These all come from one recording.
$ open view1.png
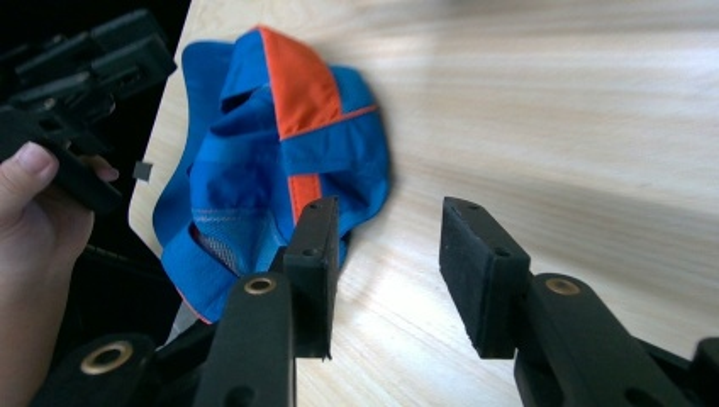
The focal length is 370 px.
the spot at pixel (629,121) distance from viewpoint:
13.0 cm.
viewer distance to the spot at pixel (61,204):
26.5 cm.
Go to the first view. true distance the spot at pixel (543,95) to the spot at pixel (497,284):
11.0 cm.
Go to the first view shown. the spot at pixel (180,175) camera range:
31.4 cm.
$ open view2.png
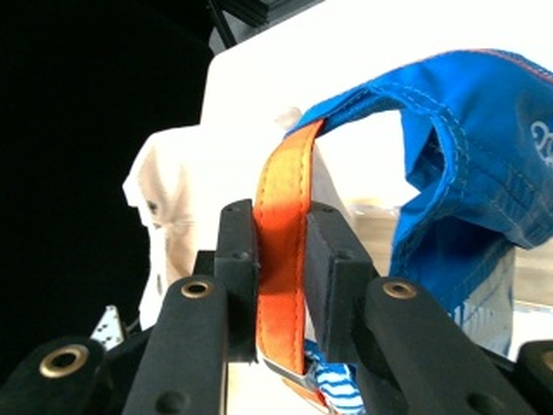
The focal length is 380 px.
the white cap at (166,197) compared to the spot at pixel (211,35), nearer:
The white cap at (166,197).
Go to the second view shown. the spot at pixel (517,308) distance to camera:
31.0 cm.
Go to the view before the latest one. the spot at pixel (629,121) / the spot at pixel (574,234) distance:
4.4 cm.
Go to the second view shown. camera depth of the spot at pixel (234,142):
23.7 cm.
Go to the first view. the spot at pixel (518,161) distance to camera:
15.3 cm.
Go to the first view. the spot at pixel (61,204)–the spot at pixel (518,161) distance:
30.4 cm.
